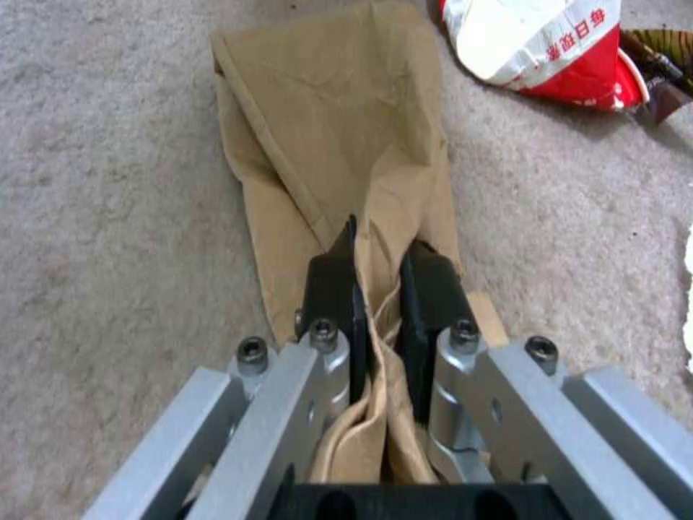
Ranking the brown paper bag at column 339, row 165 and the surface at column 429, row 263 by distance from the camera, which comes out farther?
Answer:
brown paper bag at column 339, row 165
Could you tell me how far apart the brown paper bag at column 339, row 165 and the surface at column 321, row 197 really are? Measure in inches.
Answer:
0.6
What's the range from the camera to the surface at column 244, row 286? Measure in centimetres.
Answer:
15.7
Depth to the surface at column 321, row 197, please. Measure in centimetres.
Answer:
15.9
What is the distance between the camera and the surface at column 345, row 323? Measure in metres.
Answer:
0.092
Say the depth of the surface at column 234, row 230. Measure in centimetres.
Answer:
16.7
